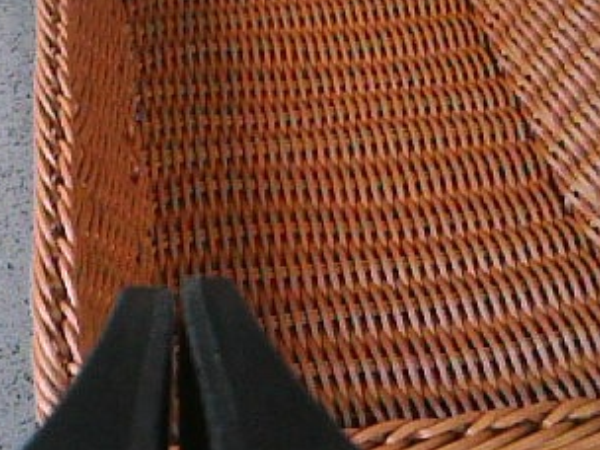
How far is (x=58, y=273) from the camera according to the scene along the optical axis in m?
0.308

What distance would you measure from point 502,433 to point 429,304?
9.3cm

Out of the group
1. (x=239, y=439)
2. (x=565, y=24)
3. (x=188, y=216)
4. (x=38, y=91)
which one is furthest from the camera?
(x=565, y=24)

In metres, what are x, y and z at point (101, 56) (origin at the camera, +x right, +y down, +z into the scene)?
(-0.086, -0.073, 0.412)

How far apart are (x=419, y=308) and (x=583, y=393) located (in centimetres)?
6.0

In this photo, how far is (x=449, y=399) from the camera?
1.140 ft

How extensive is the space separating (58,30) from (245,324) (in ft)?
1.018

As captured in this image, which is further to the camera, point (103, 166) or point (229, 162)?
point (229, 162)

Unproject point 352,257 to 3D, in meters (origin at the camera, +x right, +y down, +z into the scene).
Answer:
(0.020, 0.012, 0.383)

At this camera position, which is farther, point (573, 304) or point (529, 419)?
point (573, 304)

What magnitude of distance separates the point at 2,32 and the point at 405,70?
0.203 m

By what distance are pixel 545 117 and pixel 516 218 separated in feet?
0.172

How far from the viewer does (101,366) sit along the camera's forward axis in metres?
0.091

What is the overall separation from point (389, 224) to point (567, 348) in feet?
0.255

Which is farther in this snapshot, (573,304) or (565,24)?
(565,24)

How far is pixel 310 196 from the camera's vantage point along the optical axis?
0.401 meters

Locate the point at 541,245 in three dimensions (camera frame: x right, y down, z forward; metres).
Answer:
(0.092, 0.007, 0.390)

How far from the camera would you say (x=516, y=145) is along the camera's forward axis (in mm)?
423

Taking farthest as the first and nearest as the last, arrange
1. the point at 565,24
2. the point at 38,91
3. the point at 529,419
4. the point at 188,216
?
the point at 565,24
the point at 188,216
the point at 38,91
the point at 529,419

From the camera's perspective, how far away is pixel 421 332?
0.363 meters

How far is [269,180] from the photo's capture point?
1.331 feet

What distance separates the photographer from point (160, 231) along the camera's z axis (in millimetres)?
387

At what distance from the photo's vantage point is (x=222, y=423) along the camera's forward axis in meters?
0.083
